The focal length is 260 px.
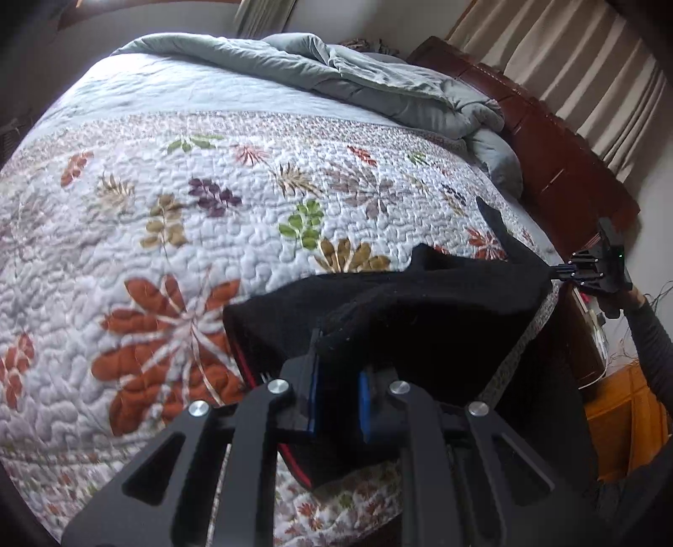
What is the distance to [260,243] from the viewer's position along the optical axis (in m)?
0.290

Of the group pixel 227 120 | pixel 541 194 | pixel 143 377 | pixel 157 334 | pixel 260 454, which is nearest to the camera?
pixel 260 454

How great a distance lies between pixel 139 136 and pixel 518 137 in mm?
1638

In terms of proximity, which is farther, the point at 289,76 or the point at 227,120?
the point at 289,76

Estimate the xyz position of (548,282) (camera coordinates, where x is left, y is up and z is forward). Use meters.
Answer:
(-0.299, -0.010, 0.279)

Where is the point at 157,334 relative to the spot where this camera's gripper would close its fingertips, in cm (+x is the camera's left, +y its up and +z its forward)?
(15.4, -1.5, 4.7)

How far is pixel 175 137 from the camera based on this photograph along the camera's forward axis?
35.1cm

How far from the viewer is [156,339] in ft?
0.574

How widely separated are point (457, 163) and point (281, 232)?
2.776 feet

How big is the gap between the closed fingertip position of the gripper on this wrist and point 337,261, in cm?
20.3

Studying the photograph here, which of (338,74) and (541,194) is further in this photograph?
(541,194)

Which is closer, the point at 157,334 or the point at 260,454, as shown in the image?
the point at 260,454

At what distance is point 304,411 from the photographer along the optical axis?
69 millimetres

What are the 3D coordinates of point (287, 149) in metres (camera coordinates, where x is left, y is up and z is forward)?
(0.099, 0.246, 0.452)

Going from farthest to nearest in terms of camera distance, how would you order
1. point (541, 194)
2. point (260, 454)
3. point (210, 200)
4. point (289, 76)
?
point (541, 194), point (289, 76), point (210, 200), point (260, 454)

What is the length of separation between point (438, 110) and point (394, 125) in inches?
8.45

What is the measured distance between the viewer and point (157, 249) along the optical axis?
22.0 centimetres

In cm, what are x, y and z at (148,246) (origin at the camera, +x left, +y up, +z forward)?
(20.0, 3.1, 21.7)

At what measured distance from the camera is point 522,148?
3.376 feet

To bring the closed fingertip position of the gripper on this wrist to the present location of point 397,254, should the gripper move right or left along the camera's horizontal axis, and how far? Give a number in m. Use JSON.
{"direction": "right", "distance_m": 0.088}

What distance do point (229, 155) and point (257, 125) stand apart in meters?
0.188

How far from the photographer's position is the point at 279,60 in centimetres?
73.1

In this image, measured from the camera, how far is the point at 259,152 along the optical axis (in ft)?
1.357

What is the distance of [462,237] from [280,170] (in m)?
0.390

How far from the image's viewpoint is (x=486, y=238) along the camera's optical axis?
0.555m

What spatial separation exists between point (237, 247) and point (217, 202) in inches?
3.19

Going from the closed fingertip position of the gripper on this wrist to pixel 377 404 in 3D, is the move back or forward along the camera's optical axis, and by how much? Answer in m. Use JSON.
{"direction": "back", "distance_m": 0.059}
